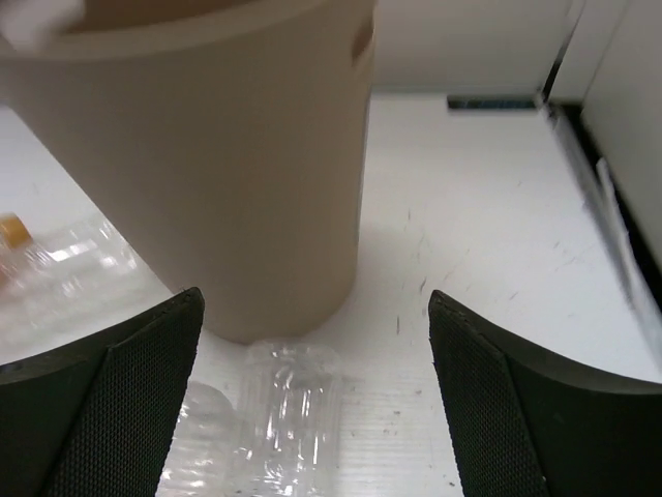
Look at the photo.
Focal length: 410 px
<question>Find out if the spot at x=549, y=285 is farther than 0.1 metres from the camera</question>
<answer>Yes</answer>
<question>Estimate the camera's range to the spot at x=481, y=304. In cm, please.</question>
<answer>33.1 centimetres</answer>
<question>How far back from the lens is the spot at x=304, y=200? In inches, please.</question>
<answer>8.1 inches</answer>
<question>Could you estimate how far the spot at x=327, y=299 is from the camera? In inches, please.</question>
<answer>12.1 inches</answer>
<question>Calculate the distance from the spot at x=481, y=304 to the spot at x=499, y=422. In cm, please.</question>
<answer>25.9 centimetres</answer>
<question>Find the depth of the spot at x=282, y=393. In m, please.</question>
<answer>0.297 metres</answer>
